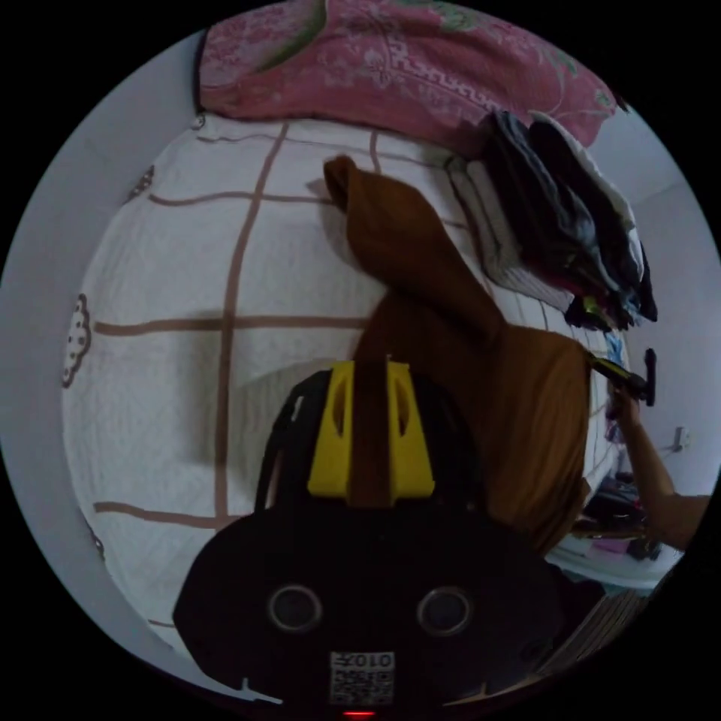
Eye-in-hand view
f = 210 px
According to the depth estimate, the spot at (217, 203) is 7 in from the camera.
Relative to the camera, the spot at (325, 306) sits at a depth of 8 in.
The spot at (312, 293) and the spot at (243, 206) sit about 6 in from each other.
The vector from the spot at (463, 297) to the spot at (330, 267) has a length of 6 in.
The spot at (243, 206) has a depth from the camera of 8 in.
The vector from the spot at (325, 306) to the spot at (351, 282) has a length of 2 in.
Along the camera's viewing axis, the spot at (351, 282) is 9 in out.
